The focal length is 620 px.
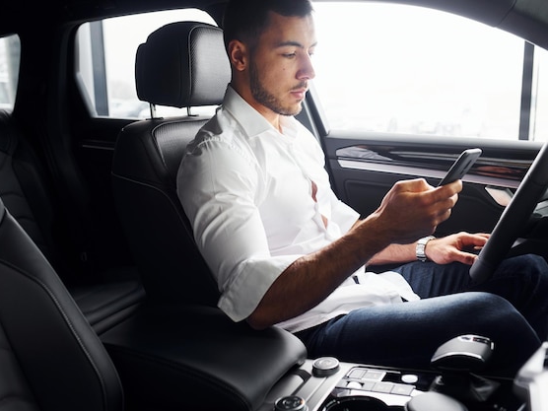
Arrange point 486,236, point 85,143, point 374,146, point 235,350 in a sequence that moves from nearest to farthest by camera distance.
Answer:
point 235,350, point 486,236, point 374,146, point 85,143

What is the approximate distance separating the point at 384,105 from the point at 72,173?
136cm

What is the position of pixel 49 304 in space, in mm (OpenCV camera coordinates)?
(-414, 182, 1139)

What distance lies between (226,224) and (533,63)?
4.48ft

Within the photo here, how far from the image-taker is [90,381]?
116 cm

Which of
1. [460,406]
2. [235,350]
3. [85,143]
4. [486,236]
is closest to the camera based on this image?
[460,406]

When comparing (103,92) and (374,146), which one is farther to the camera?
(103,92)

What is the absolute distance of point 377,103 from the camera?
264 centimetres

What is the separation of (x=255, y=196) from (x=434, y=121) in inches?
47.9

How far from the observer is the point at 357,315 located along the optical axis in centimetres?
143

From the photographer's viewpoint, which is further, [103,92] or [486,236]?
[103,92]

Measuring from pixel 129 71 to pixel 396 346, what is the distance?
282 centimetres

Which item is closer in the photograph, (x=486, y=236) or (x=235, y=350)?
(x=235, y=350)

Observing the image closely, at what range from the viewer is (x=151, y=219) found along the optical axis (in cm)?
149

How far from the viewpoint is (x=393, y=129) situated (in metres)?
2.41

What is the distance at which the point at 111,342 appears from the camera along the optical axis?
132 centimetres

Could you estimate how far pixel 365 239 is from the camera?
126 cm

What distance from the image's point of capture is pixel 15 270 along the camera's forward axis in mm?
1130

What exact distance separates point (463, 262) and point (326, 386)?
0.62 meters

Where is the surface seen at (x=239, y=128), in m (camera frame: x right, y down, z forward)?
(-0.09, -0.20, 1.58)

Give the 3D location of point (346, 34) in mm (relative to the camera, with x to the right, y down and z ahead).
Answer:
(290, -687, 2473)

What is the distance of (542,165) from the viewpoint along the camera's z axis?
1.16 meters

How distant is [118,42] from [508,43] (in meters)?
2.12
